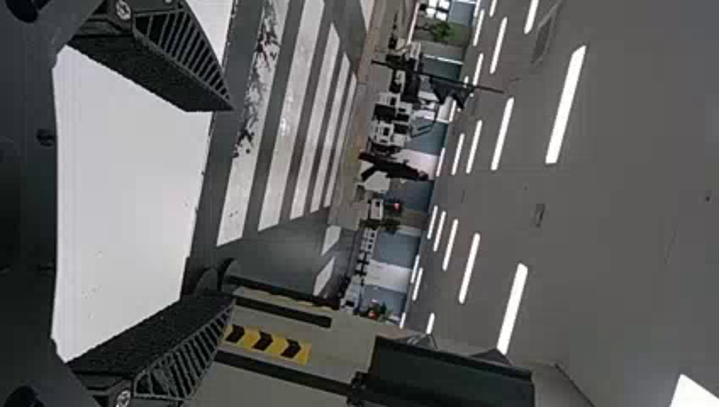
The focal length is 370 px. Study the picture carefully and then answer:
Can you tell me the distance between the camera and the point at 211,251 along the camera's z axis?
2.450m

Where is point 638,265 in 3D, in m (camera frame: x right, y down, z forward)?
(1.730, 0.403, 2.313)

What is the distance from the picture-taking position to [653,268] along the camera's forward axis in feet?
7.138

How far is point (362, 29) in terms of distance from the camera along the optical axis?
574.7 centimetres

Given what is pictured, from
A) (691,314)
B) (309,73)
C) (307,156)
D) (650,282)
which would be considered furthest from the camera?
(307,156)

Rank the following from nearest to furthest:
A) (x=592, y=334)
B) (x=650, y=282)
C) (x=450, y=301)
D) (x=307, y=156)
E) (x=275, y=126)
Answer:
(x=650, y=282) < (x=592, y=334) < (x=275, y=126) < (x=307, y=156) < (x=450, y=301)

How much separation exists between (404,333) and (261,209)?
1.595m

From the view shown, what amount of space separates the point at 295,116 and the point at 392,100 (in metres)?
6.025

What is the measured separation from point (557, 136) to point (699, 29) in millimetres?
1728

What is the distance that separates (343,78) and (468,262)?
3.763m

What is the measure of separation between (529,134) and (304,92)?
10.206 ft

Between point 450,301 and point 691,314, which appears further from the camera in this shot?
point 450,301

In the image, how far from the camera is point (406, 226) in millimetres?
15382

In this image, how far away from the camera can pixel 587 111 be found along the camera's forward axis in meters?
3.494

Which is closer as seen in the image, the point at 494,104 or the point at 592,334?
the point at 592,334

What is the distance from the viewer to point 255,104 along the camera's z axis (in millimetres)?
2597

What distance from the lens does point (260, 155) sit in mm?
2903

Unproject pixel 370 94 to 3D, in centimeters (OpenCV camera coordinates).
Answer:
(10.4, -216.3, 738.1)

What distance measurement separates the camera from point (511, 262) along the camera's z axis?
4553 mm

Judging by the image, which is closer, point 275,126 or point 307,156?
point 275,126

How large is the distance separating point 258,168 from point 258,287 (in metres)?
0.926

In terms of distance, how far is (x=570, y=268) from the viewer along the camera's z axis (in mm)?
3120

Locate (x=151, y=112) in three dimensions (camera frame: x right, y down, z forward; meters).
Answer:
(-0.301, -0.126, 0.516)
